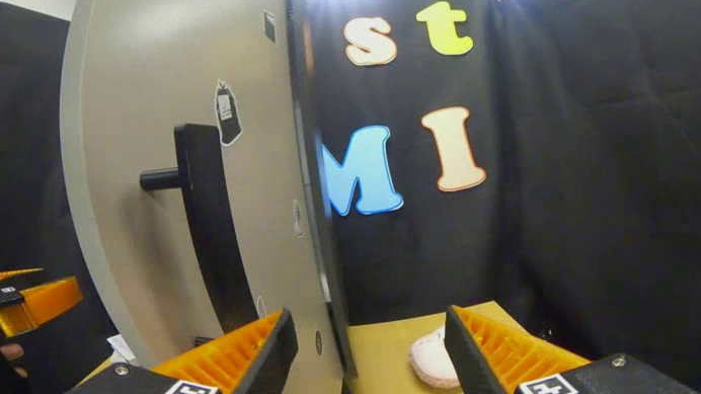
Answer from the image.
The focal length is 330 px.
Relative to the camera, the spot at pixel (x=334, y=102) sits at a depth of 38.7 in.
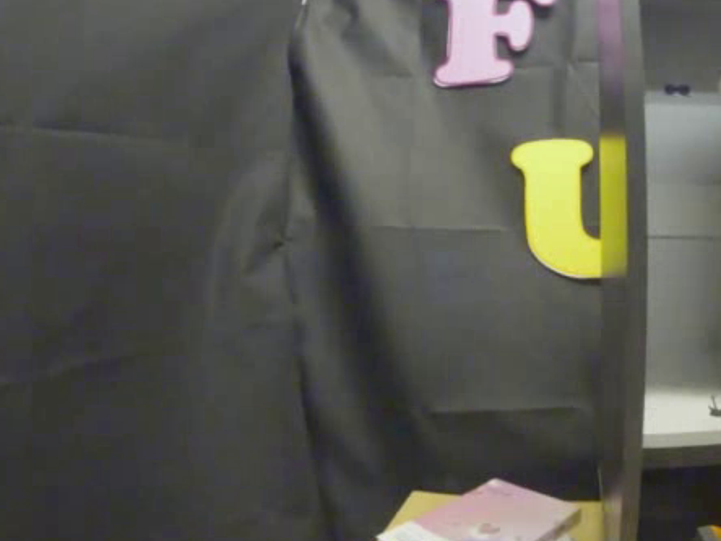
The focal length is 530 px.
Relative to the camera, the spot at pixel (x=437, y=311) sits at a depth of 41.6 in.
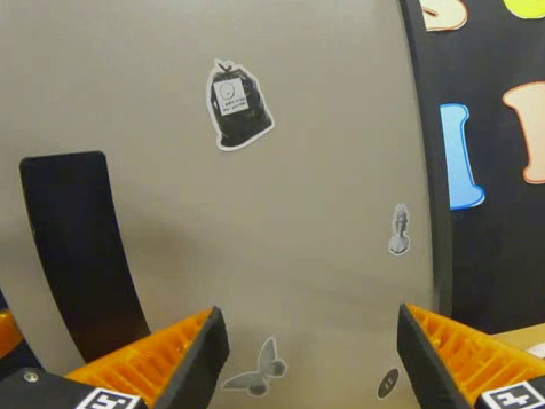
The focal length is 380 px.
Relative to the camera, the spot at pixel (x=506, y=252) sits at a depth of 30.4 in.
